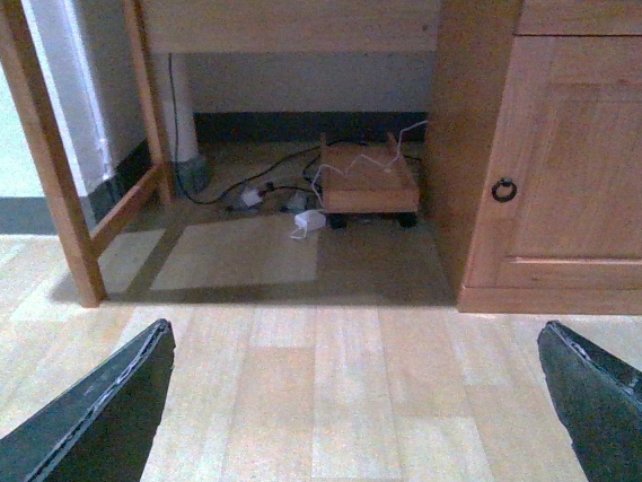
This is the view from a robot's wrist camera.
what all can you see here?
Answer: a wooden desk with a cabinet, a low wooden platform under it, some cables and plugs, a pale floor, a wall with a dark baseboard, and two black gripper fingers.
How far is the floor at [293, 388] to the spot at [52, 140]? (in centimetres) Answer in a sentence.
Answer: Measured point to point, the floor at [293, 388] and the spot at [52, 140] are 59.6 centimetres apart.
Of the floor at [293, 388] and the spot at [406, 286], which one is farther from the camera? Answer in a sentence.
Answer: Seen from the camera, of the spot at [406, 286] and the floor at [293, 388] the further one is the spot at [406, 286].
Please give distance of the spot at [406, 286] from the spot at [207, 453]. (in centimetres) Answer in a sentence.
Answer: The distance of the spot at [406, 286] from the spot at [207, 453] is about 55.1 centimetres.
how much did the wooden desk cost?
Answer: i can't tell what the desk cost from a photo.
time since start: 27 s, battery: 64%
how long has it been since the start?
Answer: 27 s
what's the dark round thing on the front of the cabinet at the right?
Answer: a ring-shaped pull handle
